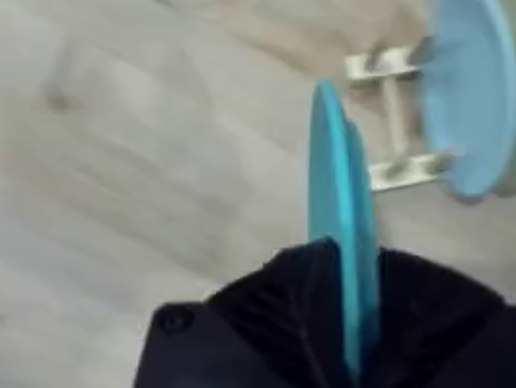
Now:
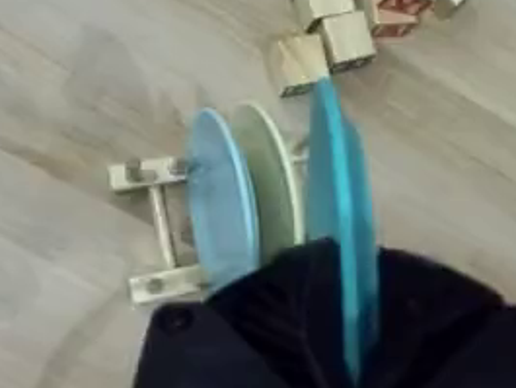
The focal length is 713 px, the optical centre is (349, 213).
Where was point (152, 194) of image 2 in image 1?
[386, 86]
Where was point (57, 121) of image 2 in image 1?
[296, 17]
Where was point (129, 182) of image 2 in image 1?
[364, 73]
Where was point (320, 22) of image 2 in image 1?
out of view
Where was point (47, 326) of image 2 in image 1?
[291, 213]
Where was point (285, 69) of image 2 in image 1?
out of view
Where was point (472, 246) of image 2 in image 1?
out of view
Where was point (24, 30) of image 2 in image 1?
out of view
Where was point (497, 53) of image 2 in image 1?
out of view
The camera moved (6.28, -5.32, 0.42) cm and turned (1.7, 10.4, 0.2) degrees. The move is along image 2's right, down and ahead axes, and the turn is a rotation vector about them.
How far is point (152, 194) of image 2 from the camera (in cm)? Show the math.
Same point in image 1: (386, 86)
Lens distortion: small
Corrected for the turn = (386, 86) rotated by (-1.7, -10.4, -0.2) degrees = (256, 107)
Shift in x = 256 - 152 = 104 px
Pixels from centre = 256 - 349 = -93 px
Depth = (focal length * move right - pixels from centre * move ahead) / shift = (713 * 6.28 - (-93) * 0.42) / 104 = (4477.64 - (-39.06)) / 104 = 4516.7 / 104 = 43.4 cm
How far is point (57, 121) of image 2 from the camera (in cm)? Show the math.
Same point in image 1: (296, 17)
Lens distortion: small
Corrected for the turn = (296, 17) rotated by (-1.7, -10.4, -0.2) degrees = (163, 34)
Shift in x = 163 - 57 = 106 px
Pixels from centre = 163 - 349 = -186 px
Depth = (focal length * move right - pixels from centre * move ahead) / shift = (713 * 6.28 - (-186) * 0.42) / 106 = (4477.64 - (-78.12)) / 106 = 4555.76 / 106 = 43.0 cm
